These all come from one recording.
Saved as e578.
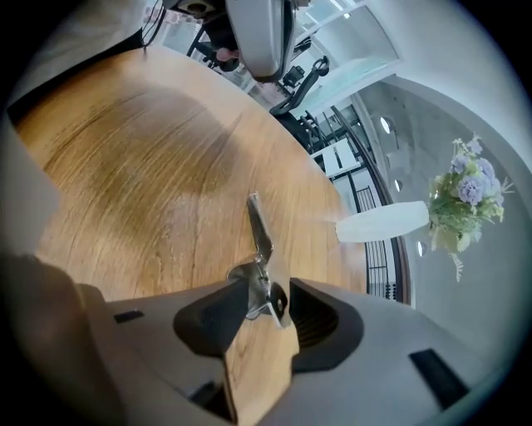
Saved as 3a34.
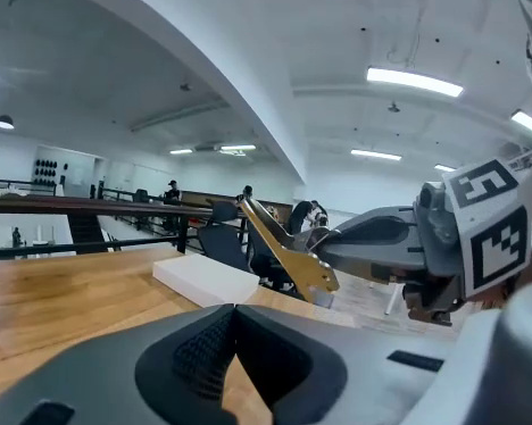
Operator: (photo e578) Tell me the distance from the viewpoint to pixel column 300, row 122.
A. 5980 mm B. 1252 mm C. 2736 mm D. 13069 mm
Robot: B. 1252 mm
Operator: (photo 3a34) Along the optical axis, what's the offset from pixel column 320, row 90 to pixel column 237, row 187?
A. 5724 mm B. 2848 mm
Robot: B. 2848 mm
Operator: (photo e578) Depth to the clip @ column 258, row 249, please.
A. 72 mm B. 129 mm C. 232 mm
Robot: B. 129 mm
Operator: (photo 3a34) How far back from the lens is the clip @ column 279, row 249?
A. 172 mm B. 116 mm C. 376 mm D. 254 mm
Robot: A. 172 mm
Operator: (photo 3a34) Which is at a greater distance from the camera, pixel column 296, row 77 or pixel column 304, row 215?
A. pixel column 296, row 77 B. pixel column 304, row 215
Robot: B. pixel column 304, row 215
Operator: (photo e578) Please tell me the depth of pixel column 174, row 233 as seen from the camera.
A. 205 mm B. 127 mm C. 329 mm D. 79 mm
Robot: D. 79 mm
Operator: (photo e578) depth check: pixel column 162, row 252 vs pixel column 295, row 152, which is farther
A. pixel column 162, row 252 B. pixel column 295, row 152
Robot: B. pixel column 295, row 152
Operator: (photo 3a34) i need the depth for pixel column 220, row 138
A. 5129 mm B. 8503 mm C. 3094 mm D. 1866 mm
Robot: A. 5129 mm
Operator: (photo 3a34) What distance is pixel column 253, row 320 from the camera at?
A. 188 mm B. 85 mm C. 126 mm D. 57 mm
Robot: B. 85 mm
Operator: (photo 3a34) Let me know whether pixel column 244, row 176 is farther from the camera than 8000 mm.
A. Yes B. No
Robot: B. No
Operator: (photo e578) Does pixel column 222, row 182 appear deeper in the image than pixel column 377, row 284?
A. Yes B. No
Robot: B. No
